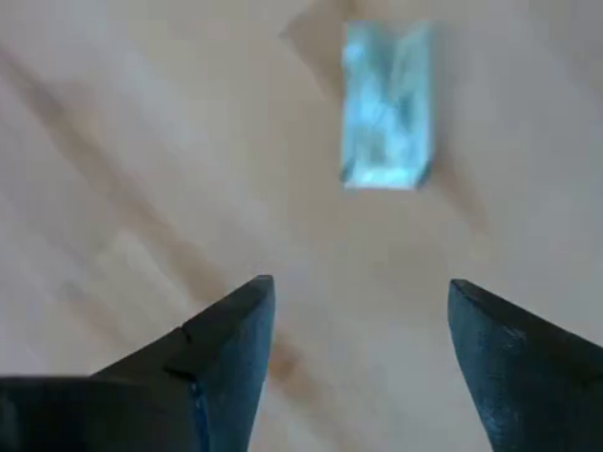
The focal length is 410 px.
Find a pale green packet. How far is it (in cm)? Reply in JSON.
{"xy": [387, 123], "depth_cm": 14.9}
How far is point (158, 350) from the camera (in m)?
0.067
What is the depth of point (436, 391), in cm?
16.1
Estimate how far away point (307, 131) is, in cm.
15.5
